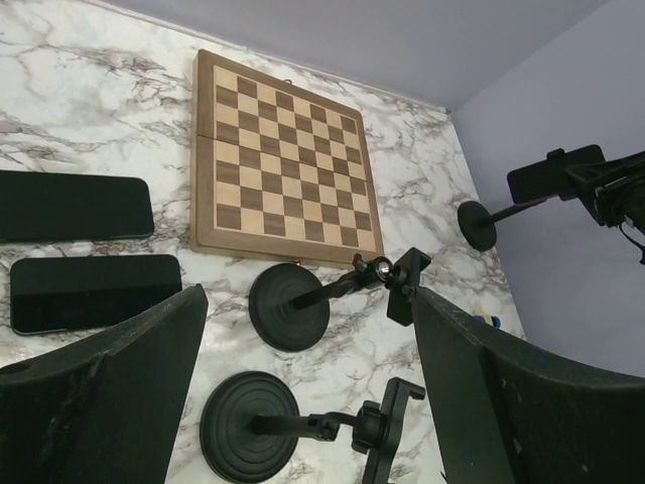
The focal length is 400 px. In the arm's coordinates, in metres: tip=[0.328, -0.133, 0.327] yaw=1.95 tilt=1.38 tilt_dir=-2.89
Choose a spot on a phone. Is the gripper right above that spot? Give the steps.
Phone: at (45, 207)
Spot straight below the gripper: (134, 385)
Offset right in the image ≈ -0.114 m
Offset up in the image ≈ 0.154 m
Image right, in the arm's axes = (cos(yaw), sin(yaw)) = (cos(1.95), sin(1.95)) = (-0.370, 0.929)
Image up, in the arm's axes = (-sin(yaw), cos(yaw)) = (-0.929, -0.370)
Move = offset right × image right + offset up × image up = -0.114 × (-0.370, 0.929) + 0.154 × (-0.929, -0.370) = (-0.101, -0.163) m
New position = tip + move = (0.328, -0.133) + (-0.101, -0.163) = (0.227, -0.296) m
Length of the move = √((-0.101)² + (-0.163)²) = 0.192 m
Lined up (within 0.02 m)? 0.192 ≥ 0.02, so no
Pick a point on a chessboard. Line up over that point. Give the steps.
Chessboard: at (283, 184)
Spot straight below the gripper: (134, 385)
Offset right in the image ≈ 0.130 m
Offset up in the image ≈ 0.267 m
Image right, in the arm's axes = (cos(yaw), sin(yaw)) = (cos(1.95), sin(1.95)) = (-0.370, 0.929)
Image up, in the arm's axes = (-sin(yaw), cos(yaw)) = (-0.929, -0.370)
Move = offset right × image right + offset up × image up = 0.130 × (-0.370, 0.929) + 0.267 × (-0.929, -0.370) = (-0.296, 0.022) m
New position = tip + move = (0.328, -0.133) + (-0.296, 0.022) = (0.032, -0.111) m
Length of the move = √((-0.296)² + 0.022²) = 0.297 m
Lined up already (within 0.02 m)? 0.297 ≥ 0.02, so no
